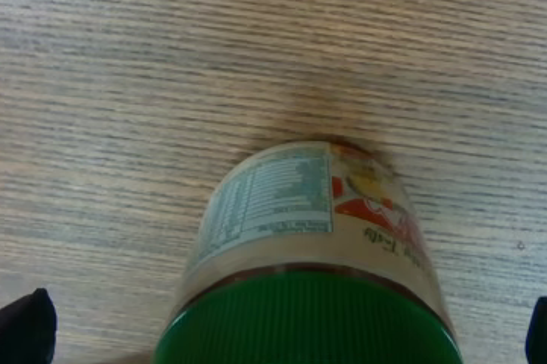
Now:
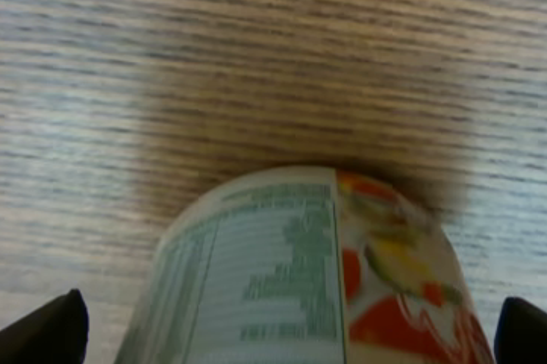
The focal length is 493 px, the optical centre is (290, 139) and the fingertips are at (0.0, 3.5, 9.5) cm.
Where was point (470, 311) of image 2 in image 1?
[412, 222]
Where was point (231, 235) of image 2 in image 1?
[264, 173]
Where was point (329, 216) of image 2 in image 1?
[324, 162]
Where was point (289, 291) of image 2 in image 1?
[299, 193]
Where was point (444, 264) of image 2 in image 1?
[398, 196]
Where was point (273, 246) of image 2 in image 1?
[290, 175]
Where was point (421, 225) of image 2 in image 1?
[386, 174]
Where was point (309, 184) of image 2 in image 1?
[312, 147]
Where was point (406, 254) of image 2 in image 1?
[373, 184]
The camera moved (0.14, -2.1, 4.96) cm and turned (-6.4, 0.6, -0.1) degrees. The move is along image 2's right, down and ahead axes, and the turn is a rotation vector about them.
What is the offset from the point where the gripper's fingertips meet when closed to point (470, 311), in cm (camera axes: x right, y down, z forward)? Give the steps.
Same point in image 1: (412, 222)
Lens distortion: small
Without the rotation = (412, 222) rotated by (6.4, -0.6, 0.1) degrees = (405, 166)
Disparity in y = 166 - 311 = -145 px
Pixels from centre = 166 - 139 = 27 px
Depth = (focal length * move down - pixels from centre * move ahead) / disparity = (493 * (-2.1) - 27 * 4.96) / (-145) = (-1035.3 - 133.92) / (-145) = -1169.22 / (-145) = 8.1 cm
Right of the camera = (x - centre x) * depth / focal length = (470 - 290) * 8.1 / 493 = 3.0 cm
Down from the camera = (y - centre y) * depth / focal length = (311 - 139) * 8.1 / 493 = 2.8 cm
From the fingertips = (right, down, depth) - fingertips = (3.0, 2.8, 8.1) - (0.0, 3.5, 9.5) = (3.0, -0.7, -1.4) cm
Between the fingers? maybe
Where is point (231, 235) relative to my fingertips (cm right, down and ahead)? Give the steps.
Same point in image 1: (264, 173)
Lens distortion: small
Without the rotation = (264, 173) rotated by (6.4, -0.6, 0.1) degrees = (259, 118)
Disparity in y = 118 - 235 = -117 px
Pixels from centre = 118 - 139 = -21 px
Depth = (focal length * move down - pixels from centre * move ahead) / disparity = (493 * (-2.1) - (-21) * 4.96) / (-117) = (-1035.3 - (-104.16)) / (-117) = -931.14 / (-117) = 8.0 cm
Right of the camera = (x - centre x) * depth / focal length = (231 - 290) * 8.0 / 493 = -1.0 cm
Down from the camera = (y - centre y) * depth / focal length = (235 - 139) * 8.0 / 493 = 1.6 cm
From the fingertips = (right, down, depth) - fingertips = (-1.0, 1.6, 8.0) - (0.0, 3.5, 9.5) = (-1.0, -1.9, -1.5) cm
Between the fingers? no
